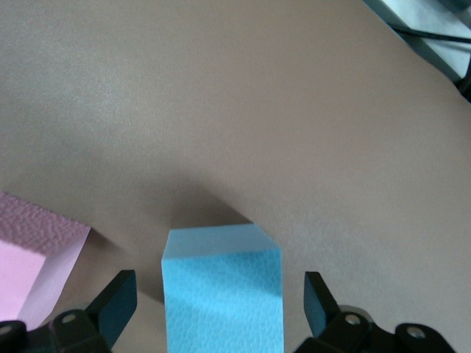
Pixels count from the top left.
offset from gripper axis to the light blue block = right by 0.1 in / up by 0.7 in
